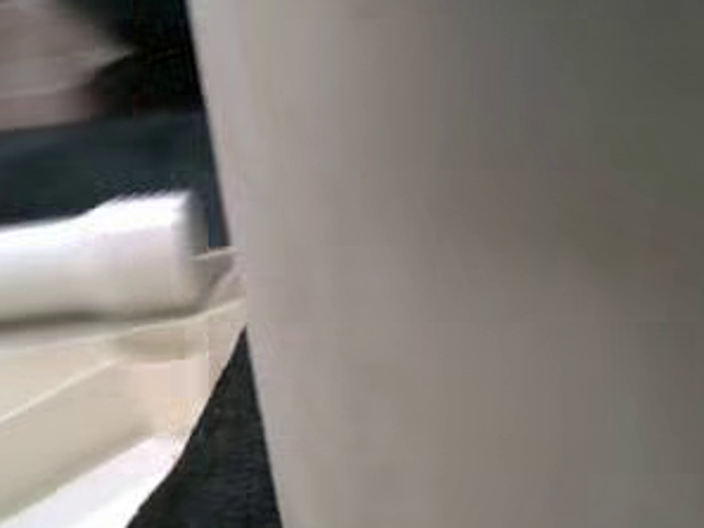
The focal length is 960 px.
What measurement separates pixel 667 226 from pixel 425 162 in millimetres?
12

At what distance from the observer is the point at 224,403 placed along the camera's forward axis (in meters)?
0.073

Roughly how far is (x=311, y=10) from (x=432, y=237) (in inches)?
0.49

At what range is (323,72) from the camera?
4.7 cm

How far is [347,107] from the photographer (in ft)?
0.155

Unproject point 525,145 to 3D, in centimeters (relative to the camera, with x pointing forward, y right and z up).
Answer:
(4.5, 0.8, 0.6)

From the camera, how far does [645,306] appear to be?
48 mm

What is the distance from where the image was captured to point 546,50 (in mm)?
43

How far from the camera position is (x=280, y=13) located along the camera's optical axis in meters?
0.048

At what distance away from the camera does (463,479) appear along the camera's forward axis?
0.172 feet

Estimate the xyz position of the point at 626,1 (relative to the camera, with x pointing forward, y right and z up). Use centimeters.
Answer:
(4.1, 1.2, 1.2)

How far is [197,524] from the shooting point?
6.3 centimetres

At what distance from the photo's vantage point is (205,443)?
0.070 meters

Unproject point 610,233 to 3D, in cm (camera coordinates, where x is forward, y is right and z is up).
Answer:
(4.6, 1.3, 0.2)
